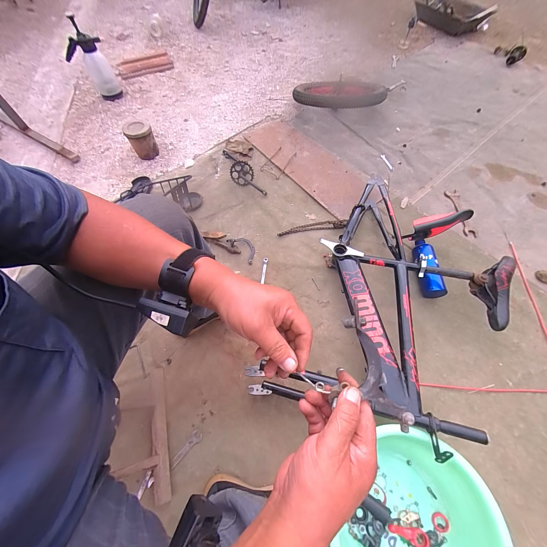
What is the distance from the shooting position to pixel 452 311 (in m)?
0.800

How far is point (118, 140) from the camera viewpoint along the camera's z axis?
1270 millimetres

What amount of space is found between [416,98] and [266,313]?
5.178ft

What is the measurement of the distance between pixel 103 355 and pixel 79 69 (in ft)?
7.096

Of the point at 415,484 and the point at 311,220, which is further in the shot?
the point at 311,220

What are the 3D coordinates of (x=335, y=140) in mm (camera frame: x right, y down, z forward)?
(310, -667, 1186)

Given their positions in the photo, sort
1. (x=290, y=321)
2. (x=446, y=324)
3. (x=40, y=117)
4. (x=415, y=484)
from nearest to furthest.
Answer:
(x=290, y=321)
(x=415, y=484)
(x=446, y=324)
(x=40, y=117)

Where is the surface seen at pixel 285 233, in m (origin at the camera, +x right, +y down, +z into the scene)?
(0.048, -0.162, 0.962)

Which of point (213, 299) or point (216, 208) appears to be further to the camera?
point (216, 208)

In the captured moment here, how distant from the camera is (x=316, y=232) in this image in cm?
96.0

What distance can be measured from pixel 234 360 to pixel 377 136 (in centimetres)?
122.8

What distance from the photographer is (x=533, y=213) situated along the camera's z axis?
95.8cm

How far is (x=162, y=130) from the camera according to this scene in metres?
1.333

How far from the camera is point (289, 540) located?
0.590ft

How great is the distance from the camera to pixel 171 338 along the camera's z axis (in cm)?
77.8

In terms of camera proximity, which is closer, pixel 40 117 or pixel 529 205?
pixel 529 205

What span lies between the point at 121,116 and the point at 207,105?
49.6cm

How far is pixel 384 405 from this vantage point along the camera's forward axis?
23.5 centimetres

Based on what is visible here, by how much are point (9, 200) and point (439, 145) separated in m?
1.495

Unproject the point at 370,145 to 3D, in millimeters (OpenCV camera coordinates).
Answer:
(474, -622, 1148)

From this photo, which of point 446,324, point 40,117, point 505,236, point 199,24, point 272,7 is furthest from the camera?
point 199,24

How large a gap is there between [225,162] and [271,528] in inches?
49.34

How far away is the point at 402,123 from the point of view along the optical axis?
1196mm
